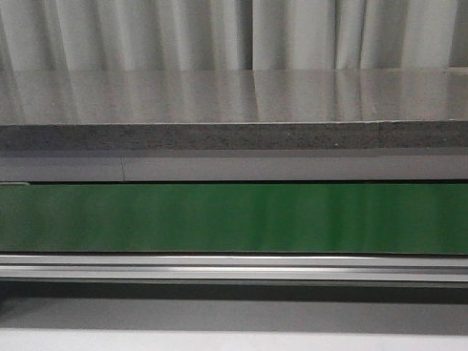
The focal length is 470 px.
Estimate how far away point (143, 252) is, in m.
0.36
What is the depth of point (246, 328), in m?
0.38
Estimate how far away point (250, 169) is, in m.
0.69
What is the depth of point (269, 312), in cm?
40.2
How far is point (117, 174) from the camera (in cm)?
70.8
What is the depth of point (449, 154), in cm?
67.2
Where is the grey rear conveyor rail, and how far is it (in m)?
(12, 166), 0.705 m
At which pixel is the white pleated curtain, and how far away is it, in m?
(32, 35), 1.260 m
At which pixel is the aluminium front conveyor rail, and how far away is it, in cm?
(10, 268), 37.4 cm
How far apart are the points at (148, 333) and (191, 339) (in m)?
0.04
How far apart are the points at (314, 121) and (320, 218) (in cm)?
27.2
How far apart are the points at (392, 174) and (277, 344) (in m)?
0.39
